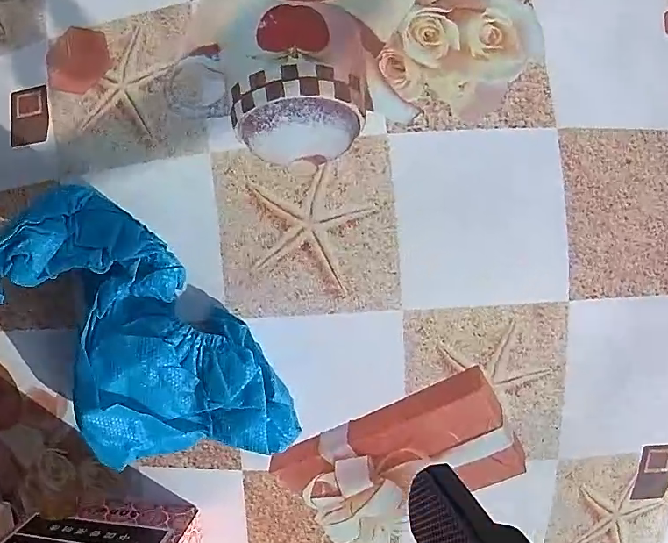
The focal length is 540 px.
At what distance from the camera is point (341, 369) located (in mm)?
217

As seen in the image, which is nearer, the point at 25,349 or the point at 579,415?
the point at 579,415

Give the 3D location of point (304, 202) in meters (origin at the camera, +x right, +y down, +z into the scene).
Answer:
(-0.011, -0.027, 0.208)

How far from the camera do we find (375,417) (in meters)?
0.218

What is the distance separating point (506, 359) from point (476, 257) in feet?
0.137

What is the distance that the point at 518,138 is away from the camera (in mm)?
195

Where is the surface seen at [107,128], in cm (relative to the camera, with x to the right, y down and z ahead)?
(-9.4, -6.3, 21.2)

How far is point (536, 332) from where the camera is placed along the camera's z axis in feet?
0.672

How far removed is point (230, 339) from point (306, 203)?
59 mm

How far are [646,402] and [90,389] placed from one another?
0.749 ft

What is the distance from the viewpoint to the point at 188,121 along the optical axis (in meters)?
0.208

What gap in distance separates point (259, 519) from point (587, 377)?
15.9 cm

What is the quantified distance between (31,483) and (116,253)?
160mm

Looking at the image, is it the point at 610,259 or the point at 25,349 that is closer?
the point at 610,259

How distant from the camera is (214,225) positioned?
0.213m

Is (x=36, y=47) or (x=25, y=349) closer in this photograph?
(x=36, y=47)

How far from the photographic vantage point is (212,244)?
215mm

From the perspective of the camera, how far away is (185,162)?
0.211 m

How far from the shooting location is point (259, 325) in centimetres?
21.7

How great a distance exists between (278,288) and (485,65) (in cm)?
12.0

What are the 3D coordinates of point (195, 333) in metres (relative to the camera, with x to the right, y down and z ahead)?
(-0.050, 0.023, 0.193)
